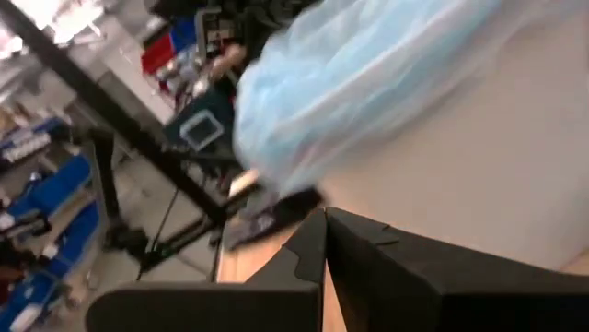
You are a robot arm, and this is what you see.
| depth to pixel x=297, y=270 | 64 millimeters |
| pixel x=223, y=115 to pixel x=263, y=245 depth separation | 1918 millimeters |
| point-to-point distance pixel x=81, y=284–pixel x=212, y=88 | 2797 millimeters |
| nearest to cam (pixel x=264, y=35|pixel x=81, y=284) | pixel x=264, y=35 |
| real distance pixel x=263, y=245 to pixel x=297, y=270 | 549 millimeters |
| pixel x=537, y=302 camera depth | 34 millimeters |
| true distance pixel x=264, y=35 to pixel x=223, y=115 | 2216 millimeters |
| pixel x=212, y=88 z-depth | 2409 millimeters |
